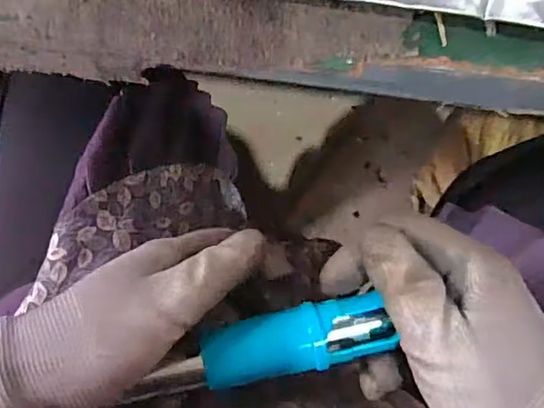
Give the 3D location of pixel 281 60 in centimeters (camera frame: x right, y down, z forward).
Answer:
(0.3, -6.6, 25.1)

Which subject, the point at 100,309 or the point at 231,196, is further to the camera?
the point at 231,196

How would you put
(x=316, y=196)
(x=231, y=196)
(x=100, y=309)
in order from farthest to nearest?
1. (x=316, y=196)
2. (x=231, y=196)
3. (x=100, y=309)

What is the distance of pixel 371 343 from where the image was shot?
0.895 feet

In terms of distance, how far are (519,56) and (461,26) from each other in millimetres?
28

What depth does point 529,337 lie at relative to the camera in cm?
24.6

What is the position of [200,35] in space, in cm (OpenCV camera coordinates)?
(-3.4, -7.8, 24.8)

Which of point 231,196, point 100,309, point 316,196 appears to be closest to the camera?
point 100,309

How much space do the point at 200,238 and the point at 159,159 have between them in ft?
0.337

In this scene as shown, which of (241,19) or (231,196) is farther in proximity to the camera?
(231,196)

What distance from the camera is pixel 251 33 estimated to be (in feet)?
0.810

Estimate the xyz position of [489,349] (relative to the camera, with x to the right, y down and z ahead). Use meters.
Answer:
(0.086, 0.058, 0.238)

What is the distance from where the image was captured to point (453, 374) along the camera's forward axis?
0.237 metres

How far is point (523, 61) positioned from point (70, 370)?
9.48 inches

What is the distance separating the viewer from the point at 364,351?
27.3 cm

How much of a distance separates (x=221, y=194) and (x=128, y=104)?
0.367ft

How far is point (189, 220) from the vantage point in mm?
394

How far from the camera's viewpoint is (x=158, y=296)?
24.0cm

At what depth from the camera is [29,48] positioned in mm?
268

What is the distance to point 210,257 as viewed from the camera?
25.2cm

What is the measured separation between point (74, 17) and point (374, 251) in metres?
0.173

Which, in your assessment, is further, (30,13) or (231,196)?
(231,196)

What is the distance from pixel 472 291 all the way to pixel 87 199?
0.227 m
